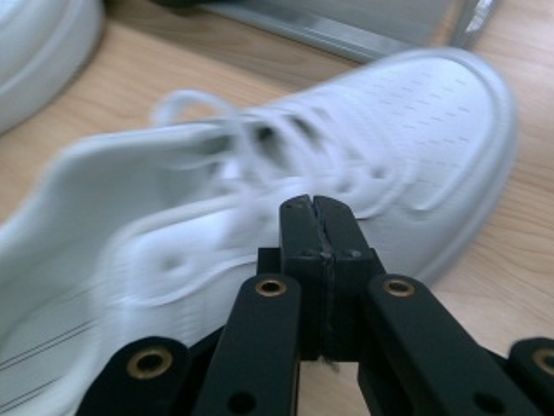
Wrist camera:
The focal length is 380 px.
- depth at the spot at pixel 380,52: 24.8 cm
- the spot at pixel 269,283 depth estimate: 7.4 cm
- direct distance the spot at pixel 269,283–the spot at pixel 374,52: 22.0 cm
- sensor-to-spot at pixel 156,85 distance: 27.3 cm
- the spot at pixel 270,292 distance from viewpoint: 7.2 cm
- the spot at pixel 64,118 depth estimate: 27.3 cm
